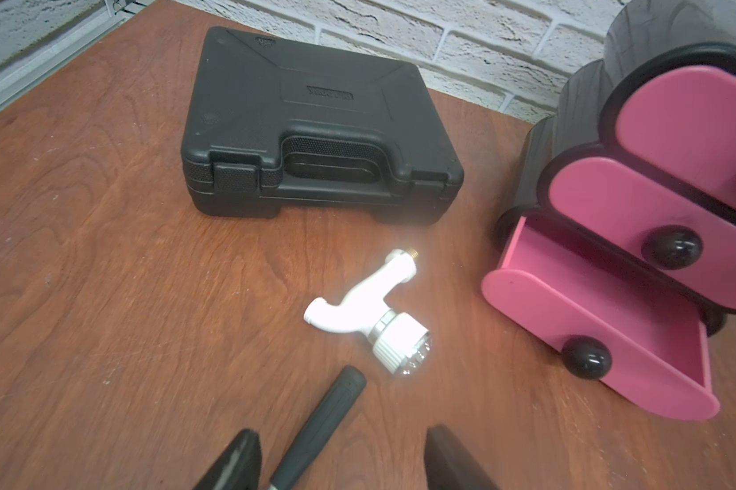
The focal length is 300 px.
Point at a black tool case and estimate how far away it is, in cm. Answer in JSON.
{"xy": [319, 119], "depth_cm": 25.2}
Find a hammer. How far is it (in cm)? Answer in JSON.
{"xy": [322, 421], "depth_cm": 18.1}
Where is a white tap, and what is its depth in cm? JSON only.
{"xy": [369, 312], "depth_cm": 21.4}
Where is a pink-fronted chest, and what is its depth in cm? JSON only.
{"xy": [686, 132], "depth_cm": 18.0}
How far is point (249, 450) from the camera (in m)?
0.080
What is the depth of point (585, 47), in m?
0.416
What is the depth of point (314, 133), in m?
0.249
